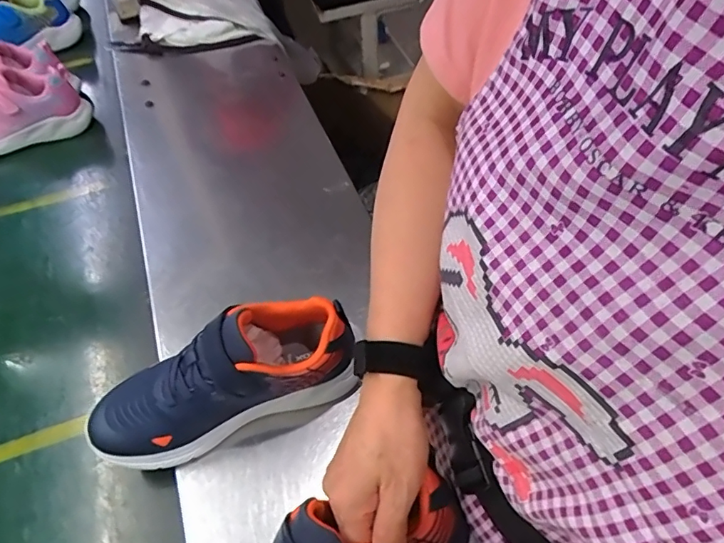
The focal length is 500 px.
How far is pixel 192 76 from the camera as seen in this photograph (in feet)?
2.795

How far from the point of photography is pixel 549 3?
20.9 cm

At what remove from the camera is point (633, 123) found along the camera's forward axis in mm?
169

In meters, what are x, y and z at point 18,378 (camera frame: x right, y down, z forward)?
(-0.362, 0.113, 0.525)

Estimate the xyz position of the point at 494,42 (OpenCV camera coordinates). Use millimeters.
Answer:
(71, -123, 268)

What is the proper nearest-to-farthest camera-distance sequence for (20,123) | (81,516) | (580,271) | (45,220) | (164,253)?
(580,271)
(81,516)
(164,253)
(45,220)
(20,123)

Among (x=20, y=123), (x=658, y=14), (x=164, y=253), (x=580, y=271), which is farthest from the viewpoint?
(x=20, y=123)

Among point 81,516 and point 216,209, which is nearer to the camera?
point 81,516

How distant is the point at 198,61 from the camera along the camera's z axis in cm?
87.0

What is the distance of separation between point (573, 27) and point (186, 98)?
747 mm

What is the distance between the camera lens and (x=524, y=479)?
10.53 inches

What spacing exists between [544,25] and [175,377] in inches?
14.16

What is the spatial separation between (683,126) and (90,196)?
2.363ft

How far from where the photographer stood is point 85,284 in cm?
61.5

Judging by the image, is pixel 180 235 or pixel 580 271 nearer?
pixel 580 271

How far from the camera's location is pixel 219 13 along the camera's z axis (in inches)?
35.91

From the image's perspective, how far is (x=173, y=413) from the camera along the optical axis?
0.405m

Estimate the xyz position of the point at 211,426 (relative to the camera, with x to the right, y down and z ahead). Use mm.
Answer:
(-130, 133, 428)

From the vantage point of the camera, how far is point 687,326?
0.537 ft

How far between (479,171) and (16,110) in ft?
2.461

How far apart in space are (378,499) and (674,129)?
0.819ft

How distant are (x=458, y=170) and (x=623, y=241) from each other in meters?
0.106

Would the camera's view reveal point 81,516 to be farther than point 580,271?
Yes
